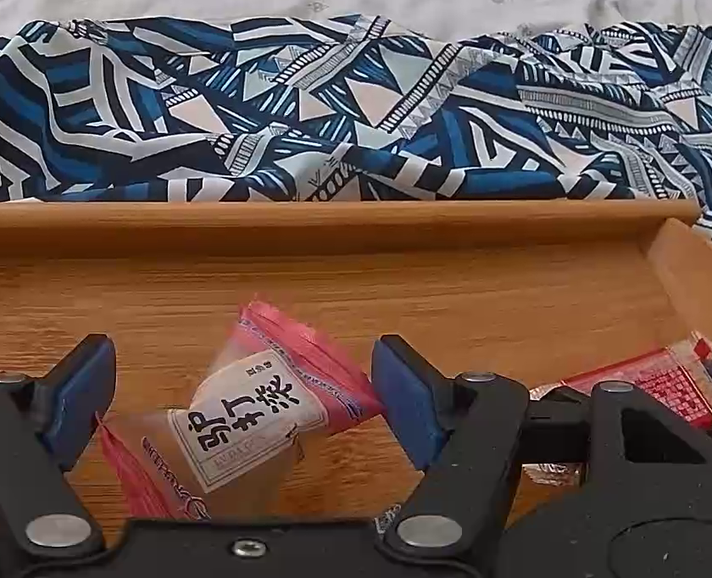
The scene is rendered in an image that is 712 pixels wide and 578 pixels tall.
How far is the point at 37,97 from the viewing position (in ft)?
0.737

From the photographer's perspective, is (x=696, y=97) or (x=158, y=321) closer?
(x=158, y=321)

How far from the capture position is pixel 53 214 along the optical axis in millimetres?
186

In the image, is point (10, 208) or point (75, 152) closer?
point (10, 208)

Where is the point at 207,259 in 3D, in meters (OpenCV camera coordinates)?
(-0.050, -0.010, 0.209)

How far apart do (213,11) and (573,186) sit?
226 mm

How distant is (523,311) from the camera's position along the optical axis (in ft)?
0.768

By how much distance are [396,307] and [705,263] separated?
0.150 m

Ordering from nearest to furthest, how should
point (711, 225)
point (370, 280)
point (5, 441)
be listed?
1. point (5, 441)
2. point (370, 280)
3. point (711, 225)

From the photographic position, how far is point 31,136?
22.0 centimetres

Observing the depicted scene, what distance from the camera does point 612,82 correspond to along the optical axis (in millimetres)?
391

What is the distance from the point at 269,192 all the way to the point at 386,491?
10.9 centimetres

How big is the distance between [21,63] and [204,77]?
93mm

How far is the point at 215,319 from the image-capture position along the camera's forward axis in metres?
0.198

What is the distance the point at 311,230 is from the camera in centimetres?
21.6

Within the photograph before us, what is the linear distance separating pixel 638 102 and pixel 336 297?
268 millimetres

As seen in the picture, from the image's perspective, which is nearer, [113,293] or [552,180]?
[113,293]

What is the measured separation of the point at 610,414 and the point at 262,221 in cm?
14.3

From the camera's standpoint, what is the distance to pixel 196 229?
20.1 cm

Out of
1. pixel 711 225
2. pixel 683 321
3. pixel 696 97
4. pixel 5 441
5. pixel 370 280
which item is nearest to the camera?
pixel 5 441

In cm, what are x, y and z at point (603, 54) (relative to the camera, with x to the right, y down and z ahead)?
(18.1, -15.6, 40.2)

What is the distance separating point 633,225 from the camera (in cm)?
26.9

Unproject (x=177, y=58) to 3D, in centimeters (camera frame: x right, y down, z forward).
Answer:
(-8.7, -11.4, 29.0)
